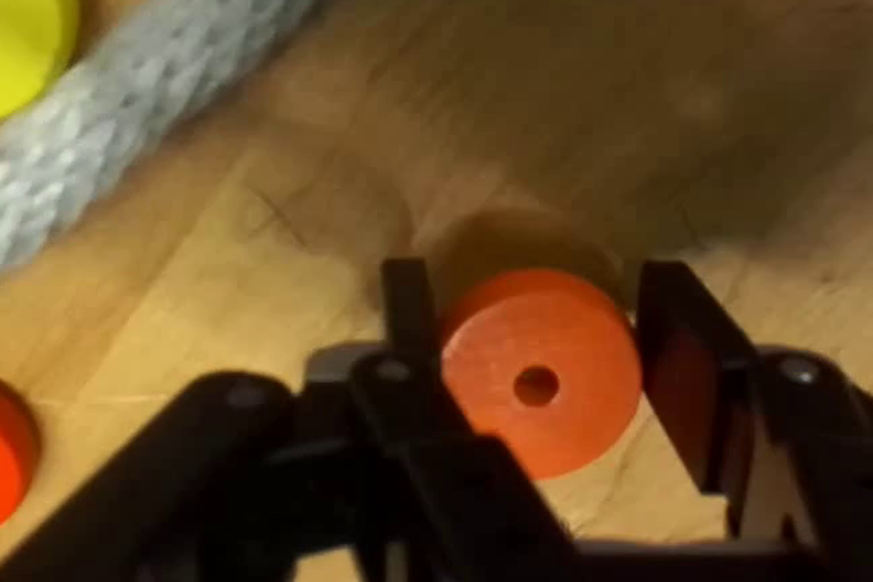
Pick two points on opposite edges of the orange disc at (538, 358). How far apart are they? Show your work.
Actual size ≈ 3.7 cm
Endpoints: (469, 289), (619, 439)
Apparent size = √((619 - 469)² + (439 - 289)²) = 212 px
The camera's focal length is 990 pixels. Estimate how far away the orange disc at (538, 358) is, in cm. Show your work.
Depth = focal length · actual size / apparent size = 990 · 3.7 / 212 = 17.3 cm
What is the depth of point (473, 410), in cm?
16.9
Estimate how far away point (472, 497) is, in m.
0.093
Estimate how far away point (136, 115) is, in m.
0.149
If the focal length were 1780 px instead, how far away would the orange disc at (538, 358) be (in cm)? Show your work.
Depth = focal length · actual size / apparent size = 1780 · 3.7 / 212 = 31.1 cm
